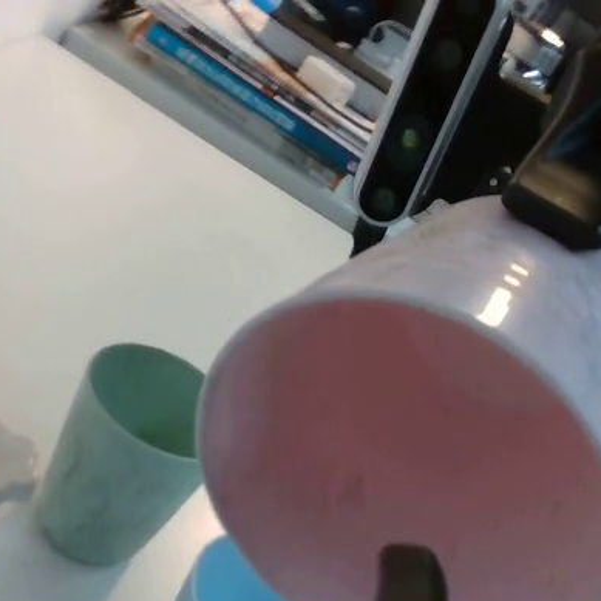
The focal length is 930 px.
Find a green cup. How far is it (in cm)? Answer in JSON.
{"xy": [124, 470], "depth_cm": 41.8}
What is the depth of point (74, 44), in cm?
119.3
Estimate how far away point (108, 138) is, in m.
0.942
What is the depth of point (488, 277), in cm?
15.2
